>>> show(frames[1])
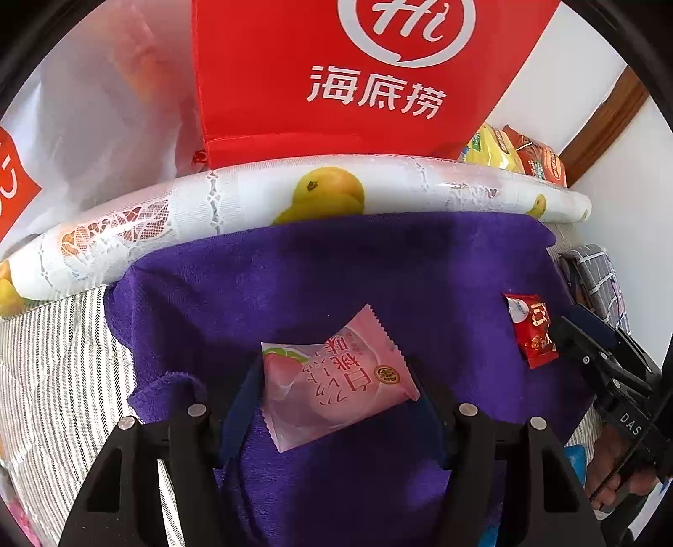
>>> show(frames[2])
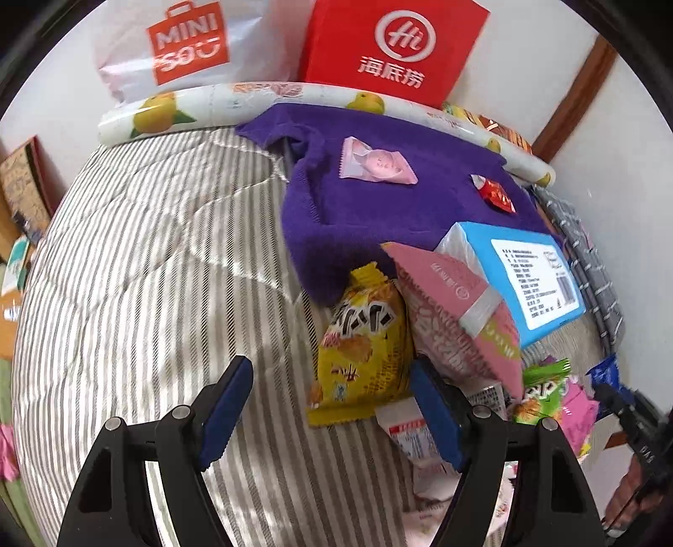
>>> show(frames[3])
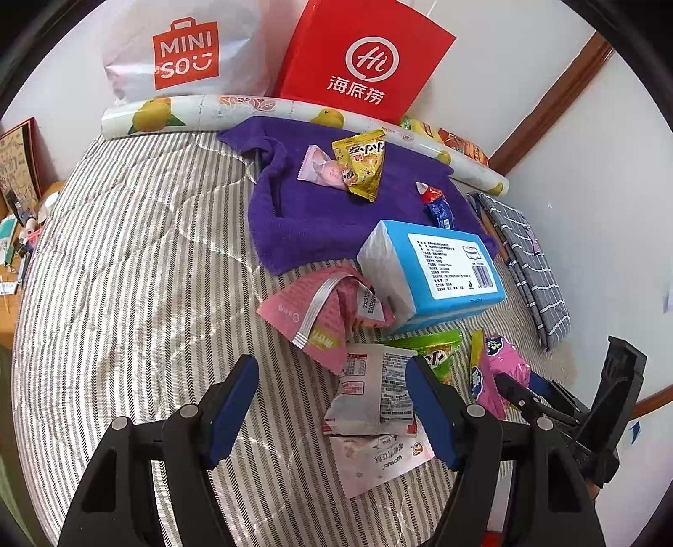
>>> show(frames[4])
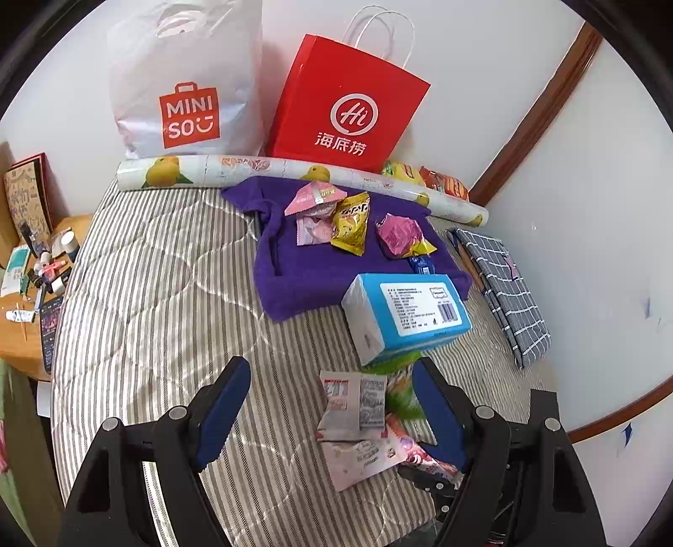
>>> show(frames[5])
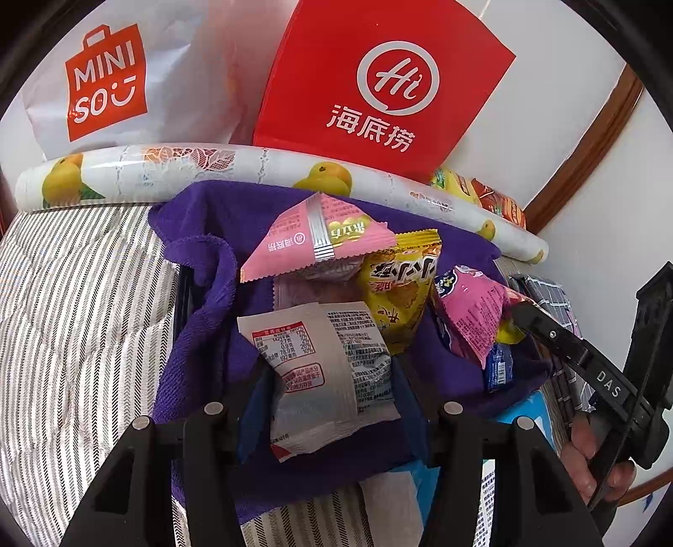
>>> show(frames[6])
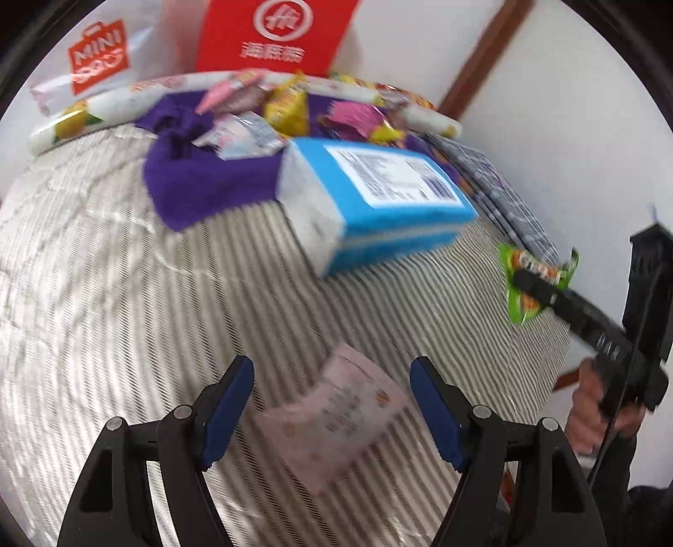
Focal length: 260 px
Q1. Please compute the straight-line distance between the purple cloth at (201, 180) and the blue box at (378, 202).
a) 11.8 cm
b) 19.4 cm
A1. a

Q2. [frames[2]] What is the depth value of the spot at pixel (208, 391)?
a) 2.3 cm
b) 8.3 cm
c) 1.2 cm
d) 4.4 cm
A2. b

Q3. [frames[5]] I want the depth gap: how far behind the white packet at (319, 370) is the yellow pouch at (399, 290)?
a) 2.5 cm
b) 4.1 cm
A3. b

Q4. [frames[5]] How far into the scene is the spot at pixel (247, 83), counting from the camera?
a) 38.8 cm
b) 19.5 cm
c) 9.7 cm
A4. b

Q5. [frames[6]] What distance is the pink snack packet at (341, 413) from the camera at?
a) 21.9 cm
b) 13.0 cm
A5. b

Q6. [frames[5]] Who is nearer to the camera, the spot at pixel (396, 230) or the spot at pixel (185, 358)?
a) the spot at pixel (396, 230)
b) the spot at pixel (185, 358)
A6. b

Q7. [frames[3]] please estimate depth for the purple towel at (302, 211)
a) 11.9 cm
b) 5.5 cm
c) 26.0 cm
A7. c

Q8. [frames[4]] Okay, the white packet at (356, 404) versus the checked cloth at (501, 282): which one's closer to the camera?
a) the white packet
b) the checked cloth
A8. a

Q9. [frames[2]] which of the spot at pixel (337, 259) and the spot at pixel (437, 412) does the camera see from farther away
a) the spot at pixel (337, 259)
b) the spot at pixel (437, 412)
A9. a

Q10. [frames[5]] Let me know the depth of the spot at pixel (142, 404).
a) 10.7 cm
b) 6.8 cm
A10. a

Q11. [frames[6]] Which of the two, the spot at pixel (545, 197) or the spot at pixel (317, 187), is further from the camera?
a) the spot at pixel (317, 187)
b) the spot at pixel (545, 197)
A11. b

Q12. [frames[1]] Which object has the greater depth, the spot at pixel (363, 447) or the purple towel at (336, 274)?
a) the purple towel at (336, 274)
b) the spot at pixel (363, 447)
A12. a

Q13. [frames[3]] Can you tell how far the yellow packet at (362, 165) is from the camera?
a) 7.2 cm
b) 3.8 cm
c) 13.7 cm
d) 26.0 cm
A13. d

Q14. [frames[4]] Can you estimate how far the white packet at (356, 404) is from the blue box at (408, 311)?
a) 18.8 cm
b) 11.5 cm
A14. b

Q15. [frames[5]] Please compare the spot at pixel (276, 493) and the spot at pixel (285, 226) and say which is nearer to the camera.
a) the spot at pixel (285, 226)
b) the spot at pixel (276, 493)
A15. b

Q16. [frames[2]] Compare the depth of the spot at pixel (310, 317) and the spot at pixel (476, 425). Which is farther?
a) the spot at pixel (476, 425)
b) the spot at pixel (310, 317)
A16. b

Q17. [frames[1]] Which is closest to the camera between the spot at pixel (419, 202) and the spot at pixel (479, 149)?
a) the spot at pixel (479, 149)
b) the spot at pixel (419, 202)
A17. b

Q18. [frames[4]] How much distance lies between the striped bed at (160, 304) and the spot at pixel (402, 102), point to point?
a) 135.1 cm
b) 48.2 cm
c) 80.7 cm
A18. b

